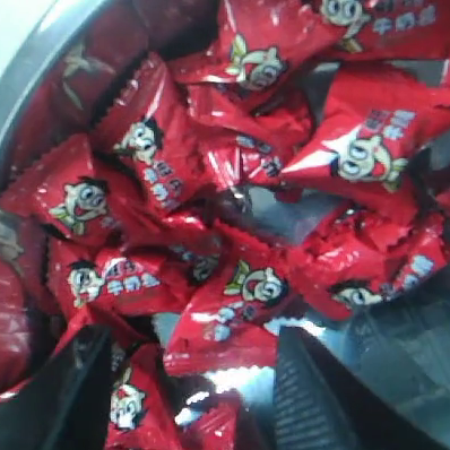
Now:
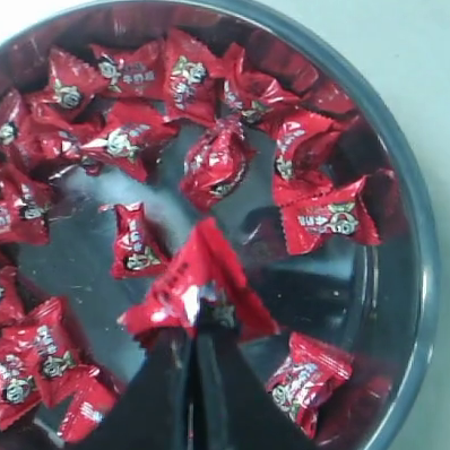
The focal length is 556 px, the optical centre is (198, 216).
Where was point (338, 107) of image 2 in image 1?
out of view
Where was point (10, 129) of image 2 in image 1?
[149, 134]
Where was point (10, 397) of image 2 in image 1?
out of view
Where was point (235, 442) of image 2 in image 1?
on the gripper
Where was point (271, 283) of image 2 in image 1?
out of view
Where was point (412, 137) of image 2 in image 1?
out of view
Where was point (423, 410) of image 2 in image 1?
out of view
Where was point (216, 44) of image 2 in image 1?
out of view
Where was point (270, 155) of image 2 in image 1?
out of view
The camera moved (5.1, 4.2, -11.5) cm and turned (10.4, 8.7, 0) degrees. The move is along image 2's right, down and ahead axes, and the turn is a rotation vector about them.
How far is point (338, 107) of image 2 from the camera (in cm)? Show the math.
Match in image 1: out of view, so can't triangulate
Estimated depth ≈ 22.4 cm
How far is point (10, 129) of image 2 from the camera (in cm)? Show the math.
Match in image 1: (149, 134)
Lens distortion: small
Without the rotation = (149, 134) rotated by (-10.4, -8.7, 0) degrees = (63, 235)
Shift in y = 235 - 129 = 106 px
Pixels from centre = 235 - 216 = 19 px
Depth = (focal length · move down - pixels from centre · move ahead) / shift = (556 · 4.2 - 19 · (-11.5)) / 106 = (2335.2 - (-218.5)) / 106 = 2553.7 / 106 = 24.1 cm
